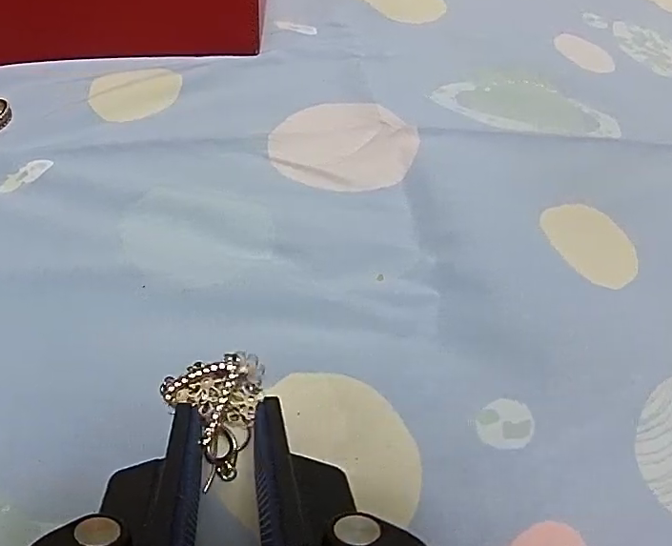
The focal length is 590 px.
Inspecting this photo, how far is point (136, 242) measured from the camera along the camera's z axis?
0.156m

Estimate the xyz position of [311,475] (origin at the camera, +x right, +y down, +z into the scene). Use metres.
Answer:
(-0.003, 0.035, 0.098)

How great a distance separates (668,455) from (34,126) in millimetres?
223

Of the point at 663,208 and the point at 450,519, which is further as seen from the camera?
the point at 663,208

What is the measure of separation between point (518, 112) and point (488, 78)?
2.2 centimetres

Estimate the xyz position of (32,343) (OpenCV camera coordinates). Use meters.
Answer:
(-0.076, 0.018, 0.133)

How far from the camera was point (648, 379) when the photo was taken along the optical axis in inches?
5.53

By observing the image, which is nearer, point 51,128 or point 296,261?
point 296,261

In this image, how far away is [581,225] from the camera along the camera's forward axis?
0.565 ft

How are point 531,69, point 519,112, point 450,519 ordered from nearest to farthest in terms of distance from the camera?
point 450,519
point 519,112
point 531,69

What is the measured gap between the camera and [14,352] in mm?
132

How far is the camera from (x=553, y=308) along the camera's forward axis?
0.500 feet

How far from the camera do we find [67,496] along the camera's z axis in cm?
11.2

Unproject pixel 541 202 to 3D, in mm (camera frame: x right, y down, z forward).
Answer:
(65, -22, 176)

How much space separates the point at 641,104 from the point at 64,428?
0.243 metres

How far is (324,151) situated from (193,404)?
0.096m

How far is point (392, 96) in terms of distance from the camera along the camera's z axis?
0.670ft

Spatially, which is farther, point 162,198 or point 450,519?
point 162,198

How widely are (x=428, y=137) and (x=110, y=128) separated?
10.8cm

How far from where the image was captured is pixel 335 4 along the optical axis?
0.246m

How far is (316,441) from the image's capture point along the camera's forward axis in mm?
126

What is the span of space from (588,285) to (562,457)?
0.175 feet

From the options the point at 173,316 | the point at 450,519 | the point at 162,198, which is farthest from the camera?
the point at 162,198
